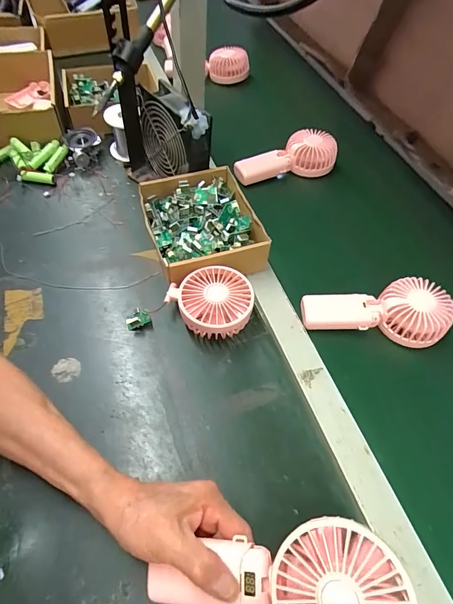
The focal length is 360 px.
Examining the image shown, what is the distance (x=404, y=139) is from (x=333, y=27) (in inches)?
21.27

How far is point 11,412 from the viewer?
31.2 centimetres

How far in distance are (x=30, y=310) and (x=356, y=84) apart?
0.79 m

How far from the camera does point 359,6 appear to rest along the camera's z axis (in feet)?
3.27

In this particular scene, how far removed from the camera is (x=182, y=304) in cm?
41.9

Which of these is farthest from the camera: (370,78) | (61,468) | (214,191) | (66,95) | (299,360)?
(370,78)

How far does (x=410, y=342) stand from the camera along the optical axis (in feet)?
1.46

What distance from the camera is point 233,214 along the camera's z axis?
0.50 m

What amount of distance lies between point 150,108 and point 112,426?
1.386ft

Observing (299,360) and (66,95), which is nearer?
(299,360)

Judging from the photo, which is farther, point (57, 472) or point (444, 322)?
point (444, 322)

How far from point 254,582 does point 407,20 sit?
3.081ft

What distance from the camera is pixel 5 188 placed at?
0.55 m

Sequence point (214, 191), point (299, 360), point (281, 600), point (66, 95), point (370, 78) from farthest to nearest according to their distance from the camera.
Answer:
point (370, 78) → point (66, 95) → point (214, 191) → point (299, 360) → point (281, 600)

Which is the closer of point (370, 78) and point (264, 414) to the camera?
point (264, 414)

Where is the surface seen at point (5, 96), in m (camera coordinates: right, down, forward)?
(-0.398, -0.365, 0.672)

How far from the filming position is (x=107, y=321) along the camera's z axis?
1.446 ft

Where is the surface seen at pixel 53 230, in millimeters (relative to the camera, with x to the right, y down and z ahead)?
(-247, -99, 520)

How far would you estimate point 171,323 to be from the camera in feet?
1.50

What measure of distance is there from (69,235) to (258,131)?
0.55m

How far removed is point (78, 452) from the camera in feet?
0.98

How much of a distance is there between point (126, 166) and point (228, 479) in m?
0.51

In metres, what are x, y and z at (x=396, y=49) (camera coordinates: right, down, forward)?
(0.336, -0.497, 0.759)
